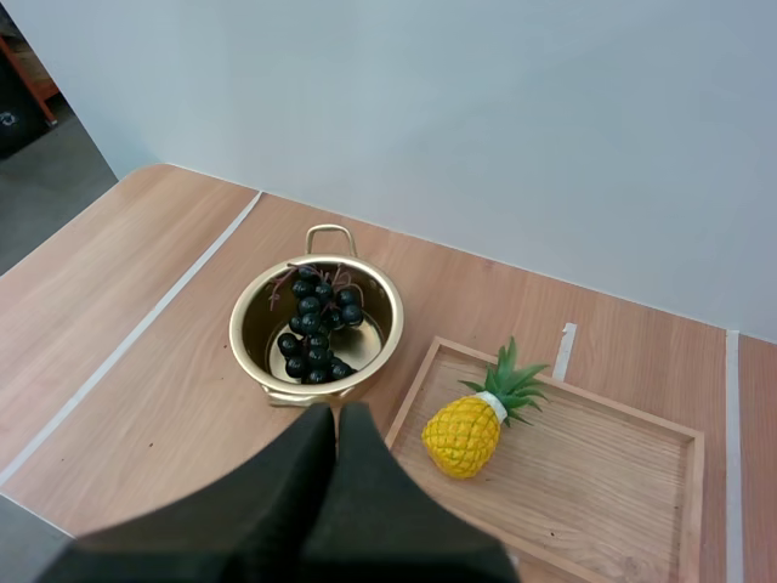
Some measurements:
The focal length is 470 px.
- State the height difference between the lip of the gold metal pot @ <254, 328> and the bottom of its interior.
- about 7 cm
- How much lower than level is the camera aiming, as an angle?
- about 51°
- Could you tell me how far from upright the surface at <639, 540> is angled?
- about 89°
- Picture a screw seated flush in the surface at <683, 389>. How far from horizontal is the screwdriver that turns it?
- about 90°
